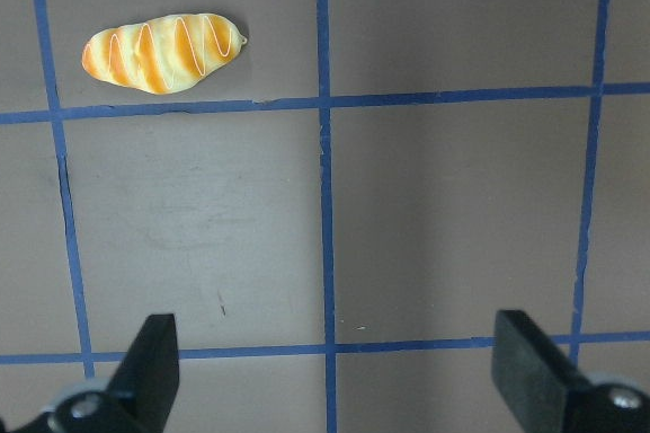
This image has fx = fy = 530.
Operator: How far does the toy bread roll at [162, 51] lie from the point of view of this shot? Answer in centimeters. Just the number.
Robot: 42.4
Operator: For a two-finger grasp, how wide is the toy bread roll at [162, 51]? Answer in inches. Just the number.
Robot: 2.3
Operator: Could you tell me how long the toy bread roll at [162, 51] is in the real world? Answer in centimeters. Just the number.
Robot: 13.5
